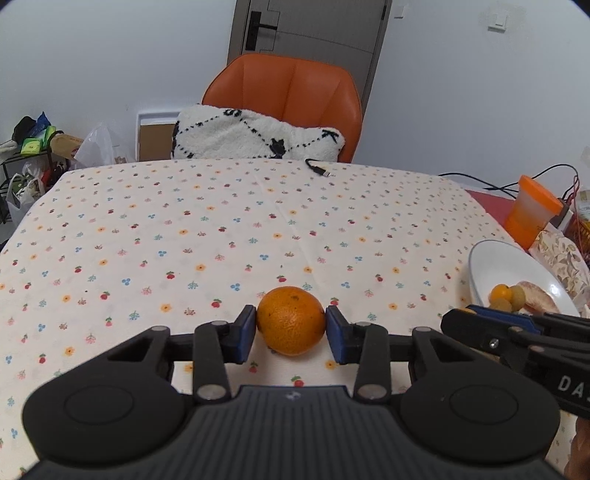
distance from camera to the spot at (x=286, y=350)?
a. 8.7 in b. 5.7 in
b
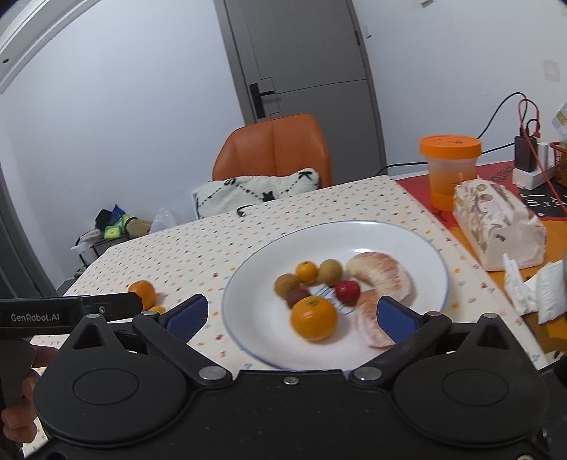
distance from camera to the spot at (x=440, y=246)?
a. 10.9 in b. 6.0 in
a
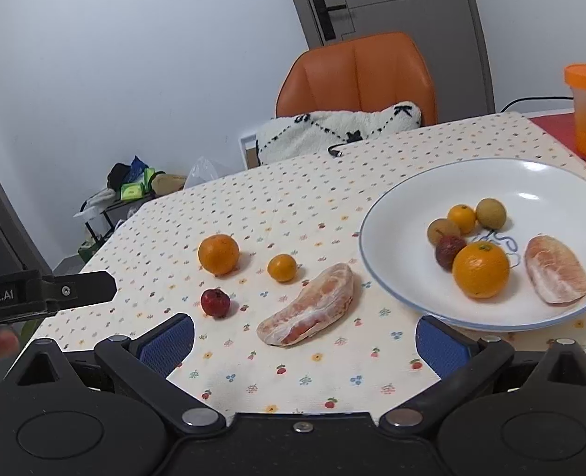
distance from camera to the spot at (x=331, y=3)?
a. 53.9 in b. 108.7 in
a
